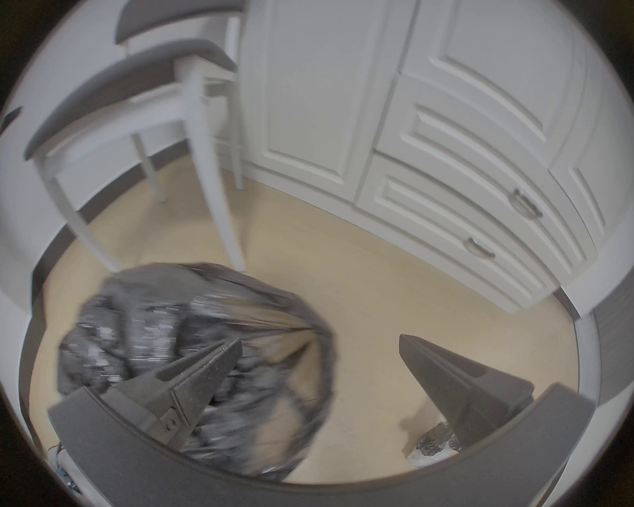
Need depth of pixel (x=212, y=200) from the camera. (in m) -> 0.236 meters
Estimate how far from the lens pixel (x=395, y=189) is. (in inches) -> 16.5 inches
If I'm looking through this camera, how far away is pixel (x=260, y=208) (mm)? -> 565 millimeters
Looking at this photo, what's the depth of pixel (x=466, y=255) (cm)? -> 42.4 centimeters
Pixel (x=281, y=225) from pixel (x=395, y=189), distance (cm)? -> 34.8 centimeters
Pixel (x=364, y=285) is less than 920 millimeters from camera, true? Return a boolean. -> true
